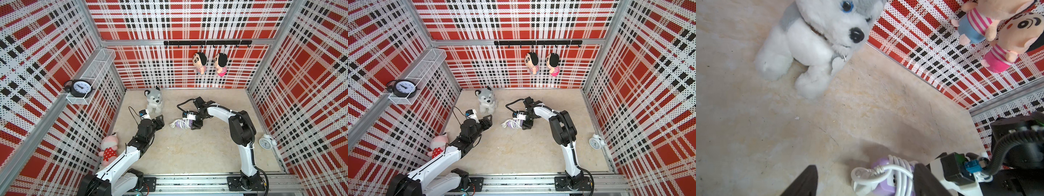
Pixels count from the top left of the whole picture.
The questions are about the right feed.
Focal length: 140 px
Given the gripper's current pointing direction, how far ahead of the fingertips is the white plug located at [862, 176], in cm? 8.1
